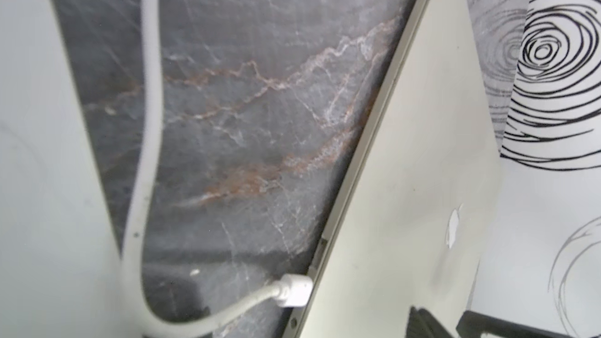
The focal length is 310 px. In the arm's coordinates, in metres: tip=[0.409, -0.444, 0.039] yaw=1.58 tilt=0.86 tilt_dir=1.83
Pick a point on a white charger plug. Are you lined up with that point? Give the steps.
White charger plug: at (293, 289)
Going straight down, the gripper lands at: (253, 283)
Offset right in the image ≈ 0.011 m
Offset up in the image ≈ -0.004 m
Image right, in the arm's axes = (cos(yaw), sin(yaw)) = (cos(1.58), sin(1.58)) = (-0.009, 1.000)
Image up, in the arm's axes = (-sin(yaw), cos(yaw)) = (-1.000, -0.009)
Move = offset right × image right + offset up × image up = 0.011 × (-0.009, 1.000) + (-0.004) × (-1.000, -0.009) = (0.004, 0.011) m
Goal = tip + move = (0.409, -0.444) + (0.004, 0.011) = (0.413, -0.433) m
Distance to move = √(0.004² + 0.011²) = 0.012 m
Lined up (within 0.02 m)? 0.012 < 0.02, so yes
